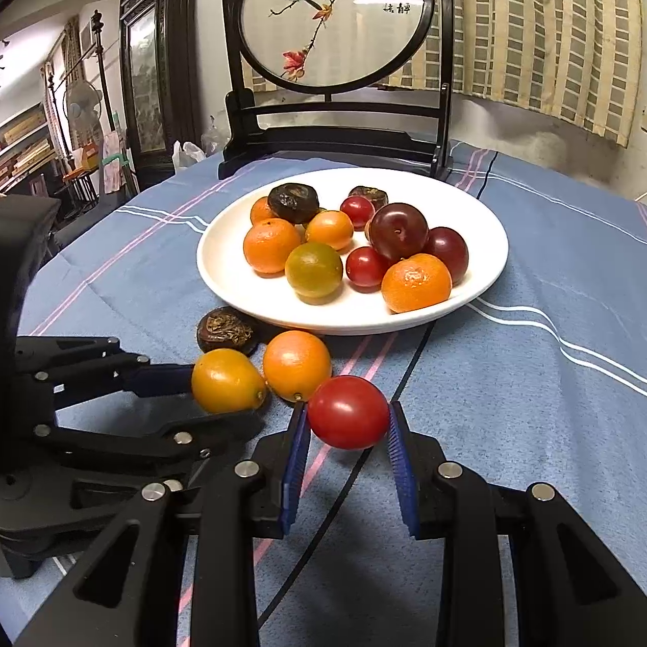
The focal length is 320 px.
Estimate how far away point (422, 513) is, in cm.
6.5
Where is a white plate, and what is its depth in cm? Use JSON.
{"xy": [489, 259], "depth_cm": 21.2}
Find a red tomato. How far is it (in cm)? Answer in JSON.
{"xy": [348, 411], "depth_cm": 10.6}
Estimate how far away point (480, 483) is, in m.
0.070
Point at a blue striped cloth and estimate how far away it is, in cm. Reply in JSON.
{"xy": [601, 341], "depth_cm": 18.8}
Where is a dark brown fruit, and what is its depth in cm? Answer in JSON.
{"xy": [224, 331], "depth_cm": 18.6}
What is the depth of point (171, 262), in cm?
27.7
